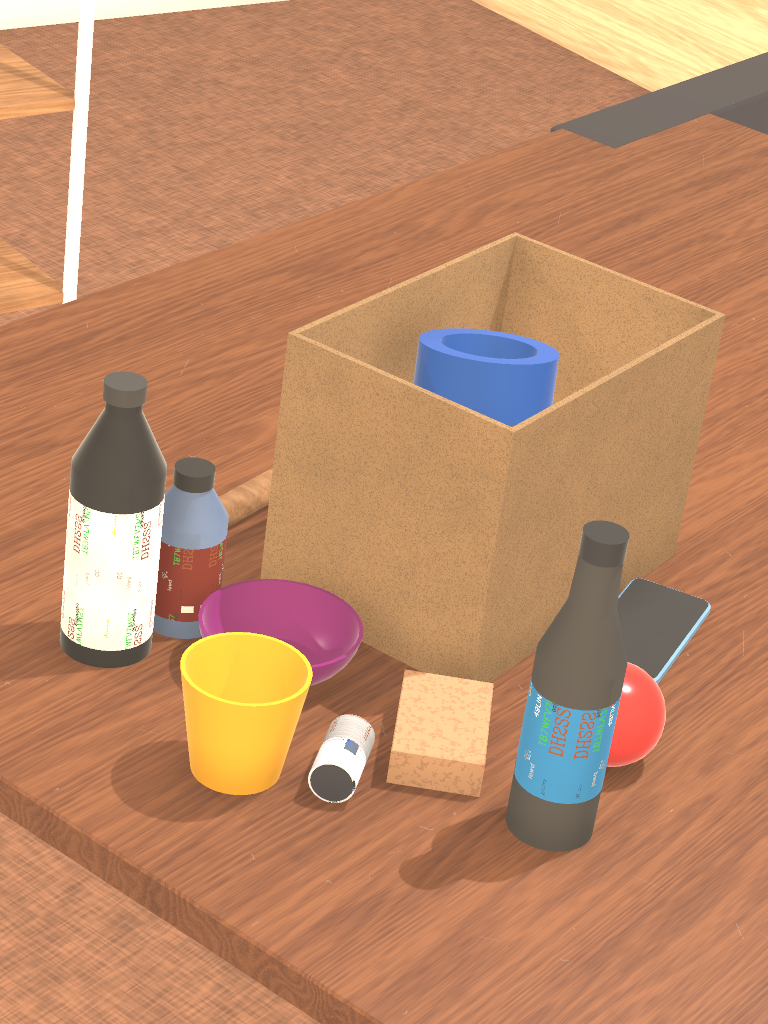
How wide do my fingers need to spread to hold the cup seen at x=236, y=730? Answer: 0.08 m.
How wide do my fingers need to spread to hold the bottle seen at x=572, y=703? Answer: 0.06 m.
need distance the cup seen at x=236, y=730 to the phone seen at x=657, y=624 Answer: 0.42 m.
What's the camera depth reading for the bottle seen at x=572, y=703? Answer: 1.51 m.
